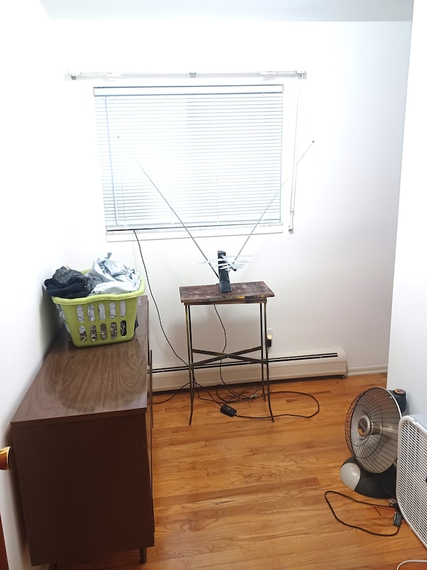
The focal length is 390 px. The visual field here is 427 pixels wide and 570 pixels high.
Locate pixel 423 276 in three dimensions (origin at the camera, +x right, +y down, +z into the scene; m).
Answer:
(0.88, -0.03, 1.65)

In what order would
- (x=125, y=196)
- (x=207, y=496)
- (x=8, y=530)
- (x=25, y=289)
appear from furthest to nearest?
(x=125, y=196)
(x=207, y=496)
(x=25, y=289)
(x=8, y=530)

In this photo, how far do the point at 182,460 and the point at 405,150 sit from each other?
6.07 ft

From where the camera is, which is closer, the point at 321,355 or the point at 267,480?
the point at 267,480

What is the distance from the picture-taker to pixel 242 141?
2549mm

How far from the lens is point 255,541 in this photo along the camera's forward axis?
1.58 m

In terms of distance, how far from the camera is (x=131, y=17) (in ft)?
7.36

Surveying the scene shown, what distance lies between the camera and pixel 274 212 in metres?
2.69

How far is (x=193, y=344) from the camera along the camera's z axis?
2.75 metres

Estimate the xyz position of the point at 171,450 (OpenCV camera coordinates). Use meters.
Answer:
(-0.23, 0.90, 2.14)

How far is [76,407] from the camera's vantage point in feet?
4.19

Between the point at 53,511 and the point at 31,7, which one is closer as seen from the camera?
the point at 53,511

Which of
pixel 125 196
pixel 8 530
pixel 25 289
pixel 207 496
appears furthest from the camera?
pixel 125 196

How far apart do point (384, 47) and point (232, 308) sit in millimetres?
1936

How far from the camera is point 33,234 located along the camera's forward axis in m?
1.65

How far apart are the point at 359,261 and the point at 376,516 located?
5.35 feet

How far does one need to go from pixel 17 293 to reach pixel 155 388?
1515mm

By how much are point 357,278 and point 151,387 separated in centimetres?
163

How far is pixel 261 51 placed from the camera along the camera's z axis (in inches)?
95.7

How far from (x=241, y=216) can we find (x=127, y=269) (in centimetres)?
96

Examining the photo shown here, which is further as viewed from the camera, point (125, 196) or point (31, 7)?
point (125, 196)

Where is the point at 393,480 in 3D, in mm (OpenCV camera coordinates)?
(826, 891, 1798)

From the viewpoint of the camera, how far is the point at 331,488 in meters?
1.84
